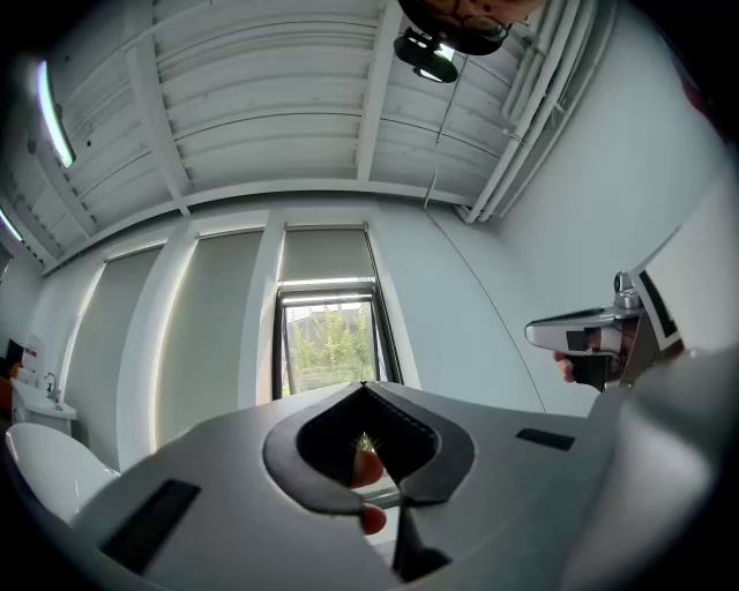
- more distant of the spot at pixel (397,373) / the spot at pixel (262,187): The spot at pixel (262,187)
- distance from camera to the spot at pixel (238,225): 128 cm
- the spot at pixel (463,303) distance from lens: 106 cm
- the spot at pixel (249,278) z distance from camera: 112 cm
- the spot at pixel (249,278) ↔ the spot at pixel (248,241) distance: 41 cm
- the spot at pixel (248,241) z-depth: 129 cm
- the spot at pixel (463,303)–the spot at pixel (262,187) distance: 178 cm
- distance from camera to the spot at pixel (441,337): 91 cm
